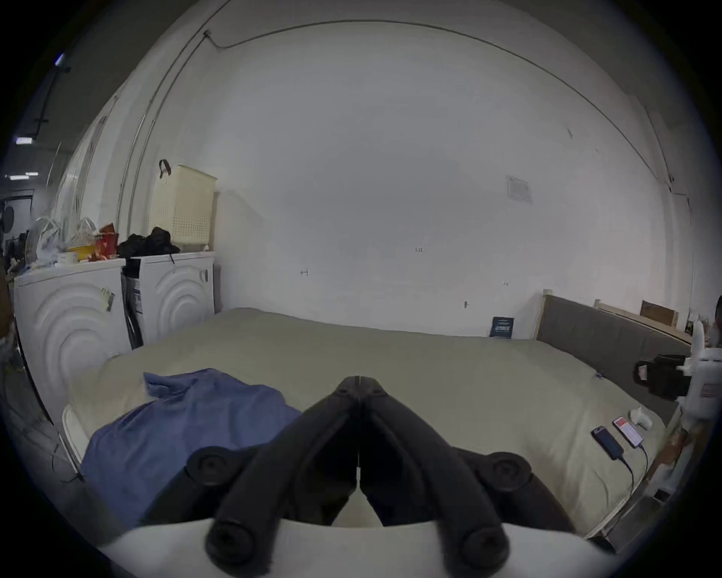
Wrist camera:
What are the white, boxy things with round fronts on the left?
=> They look like front-loading washing machines.
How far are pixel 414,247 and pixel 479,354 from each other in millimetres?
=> I get 644 millimetres.
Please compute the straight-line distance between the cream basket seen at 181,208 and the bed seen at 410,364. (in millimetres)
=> Roughly 1484 millimetres.
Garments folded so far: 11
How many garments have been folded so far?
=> 11 garments
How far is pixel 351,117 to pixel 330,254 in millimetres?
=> Looks like 844 millimetres.
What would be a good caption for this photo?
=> A robot gripper reaches out over a bed in a plain white-walled room.
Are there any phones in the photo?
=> Yes, there are phones plugged into cables on the right.
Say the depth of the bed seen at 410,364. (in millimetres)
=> Somewhere near 819 millimetres.
